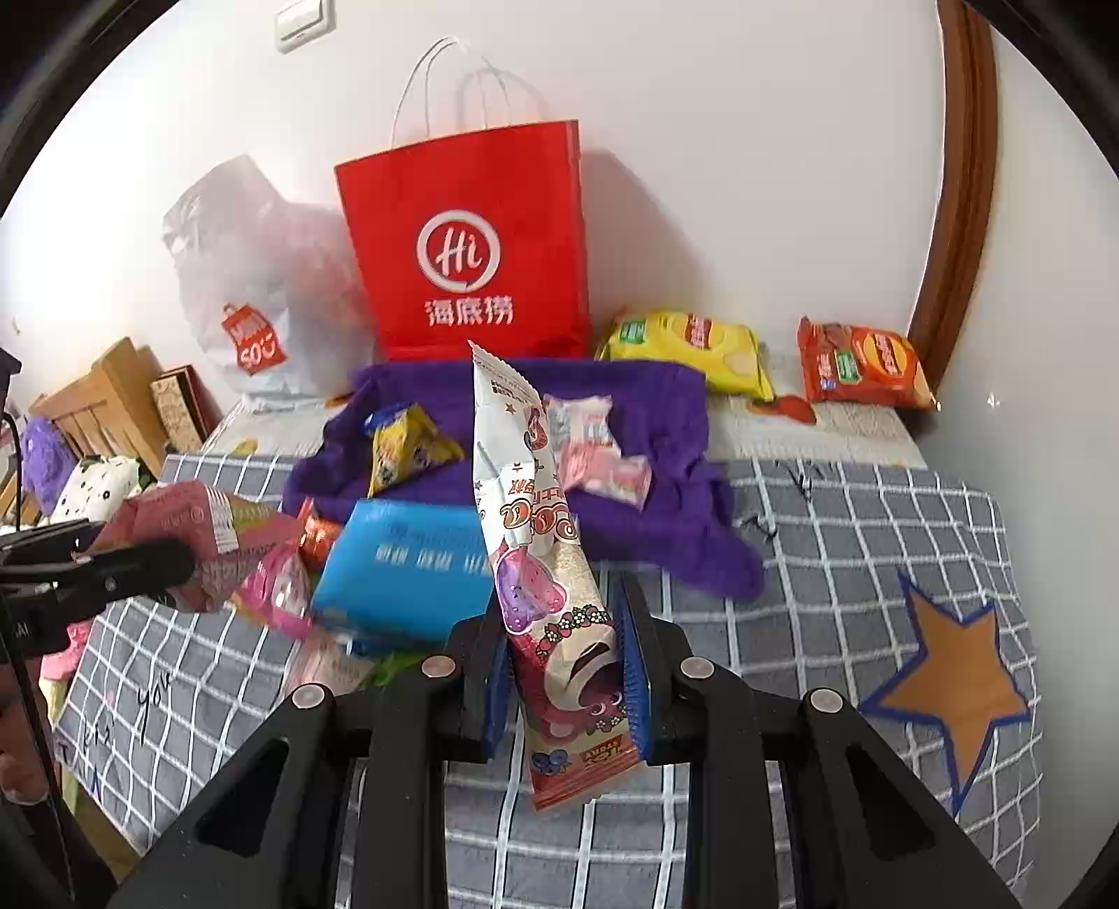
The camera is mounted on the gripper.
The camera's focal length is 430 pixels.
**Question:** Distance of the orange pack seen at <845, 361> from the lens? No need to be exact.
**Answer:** 16 in from the camera.

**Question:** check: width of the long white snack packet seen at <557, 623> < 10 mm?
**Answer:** no

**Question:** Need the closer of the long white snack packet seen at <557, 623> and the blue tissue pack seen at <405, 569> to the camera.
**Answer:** The long white snack packet is closer to the camera.

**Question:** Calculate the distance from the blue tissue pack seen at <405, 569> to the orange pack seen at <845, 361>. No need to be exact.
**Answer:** Best guess: 19 in.

